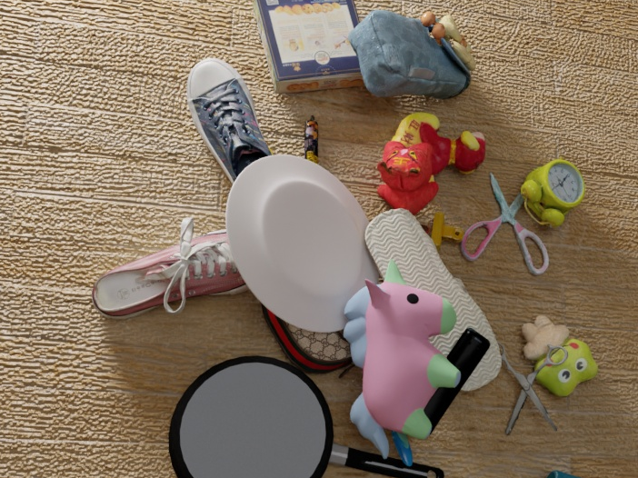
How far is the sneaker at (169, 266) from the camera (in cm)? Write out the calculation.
Edge pixels: (91, 296), (231, 250)
True size parallel to the image plane ≈ 18.4 cm
Apparent size = √((231 − 91)² + (296 − 250)²) = 147 px
Focal length ≈ 830 px
Depth = focal length × true size / apparent size = 830 × 18.4 / 147 = 103.9 cm
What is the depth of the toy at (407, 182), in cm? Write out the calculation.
Edge pixels: (416, 143), (415, 214)
True size parallel to the image plane ≈ 9.8 cm
Apparent size = √((416 − 415)² + (214 − 143)²) = 71 px
Depth = focal length × true size / apparent size = 830 × 9.8 / 71 = 114.6 cm
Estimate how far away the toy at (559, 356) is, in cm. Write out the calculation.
Edge pixels: (524, 323), (573, 391)
True size parallel to the image plane ≈ 11.8 cm
Apparent size = √((573 − 524)² + (391 − 323)²) = 84 px
Depth = focal length × true size / apparent size = 830 × 11.8 / 84 = 116.6 cm
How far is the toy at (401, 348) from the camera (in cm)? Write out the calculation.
Edge pixels: (392, 261), (405, 437)
True size parallel to the image plane ≈ 22.3 cm
Apparent size = √((405 − 392)² + (437 − 261)²) = 176 px
Depth = focal length × true size / apparent size = 830 × 22.3 / 176 = 105.2 cm
